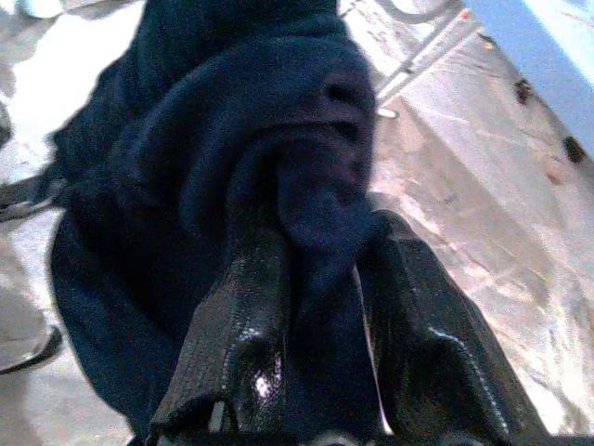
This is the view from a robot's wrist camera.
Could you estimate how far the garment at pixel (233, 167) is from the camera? 0.087 meters
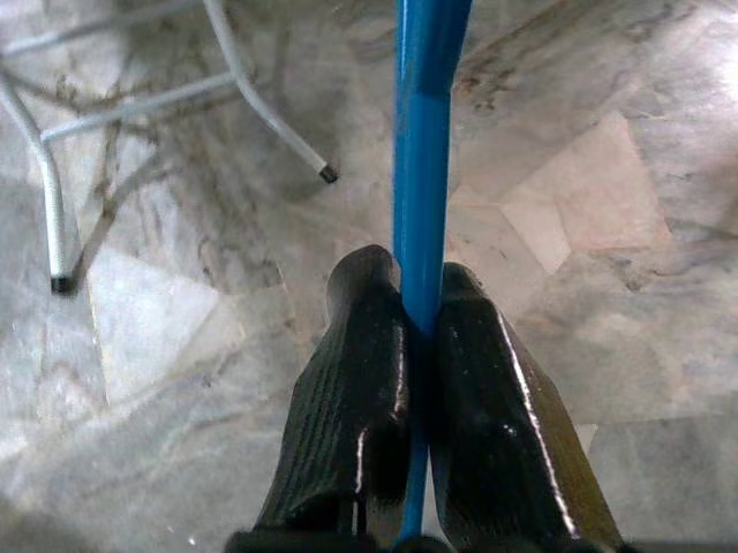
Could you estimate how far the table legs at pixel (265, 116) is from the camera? 0.838 meters
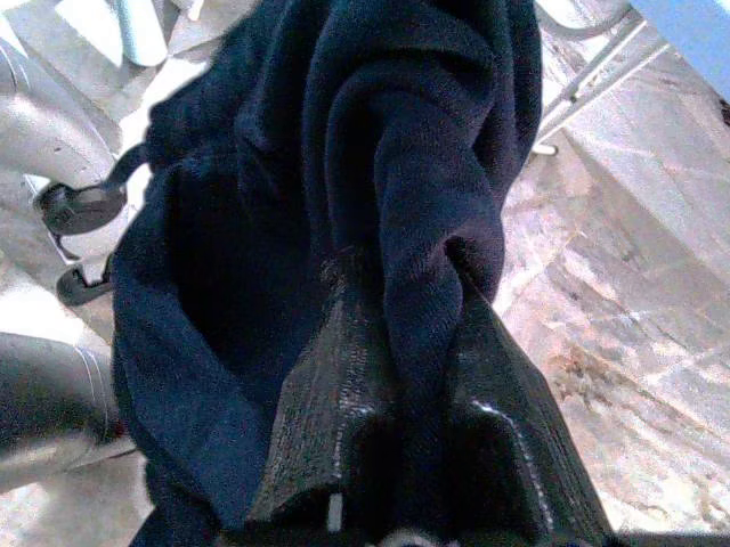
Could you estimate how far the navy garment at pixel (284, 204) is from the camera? 0.118 meters
